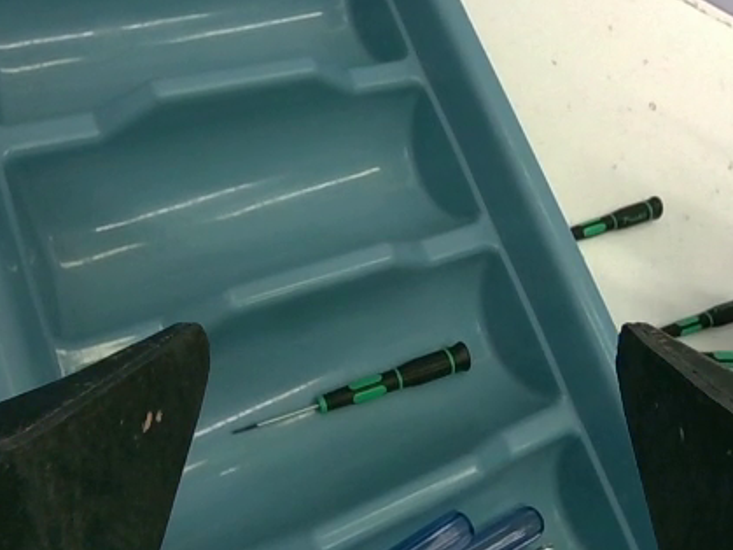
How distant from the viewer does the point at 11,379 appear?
281 mm

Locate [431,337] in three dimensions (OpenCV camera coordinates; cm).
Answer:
(4.1, 3.9, 43.0)

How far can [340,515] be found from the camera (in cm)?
32.7

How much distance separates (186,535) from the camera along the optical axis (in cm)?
35.8

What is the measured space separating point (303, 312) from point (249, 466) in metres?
0.09

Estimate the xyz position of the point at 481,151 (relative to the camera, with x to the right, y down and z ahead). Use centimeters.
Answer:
(7.1, -7.5, 41.2)

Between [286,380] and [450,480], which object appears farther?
[286,380]

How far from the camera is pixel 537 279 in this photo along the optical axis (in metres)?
0.40

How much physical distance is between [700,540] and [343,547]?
0.24m

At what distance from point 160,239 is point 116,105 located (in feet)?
0.26

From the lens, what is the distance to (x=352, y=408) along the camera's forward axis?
405 mm

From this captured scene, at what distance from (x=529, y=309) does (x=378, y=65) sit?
182 millimetres

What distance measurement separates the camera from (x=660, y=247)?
0.52 metres

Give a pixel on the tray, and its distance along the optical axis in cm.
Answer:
[223, 44], 45.7 cm

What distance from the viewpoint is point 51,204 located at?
38.8cm

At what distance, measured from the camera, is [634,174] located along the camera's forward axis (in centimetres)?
53.8

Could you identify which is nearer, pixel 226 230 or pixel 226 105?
pixel 226 105
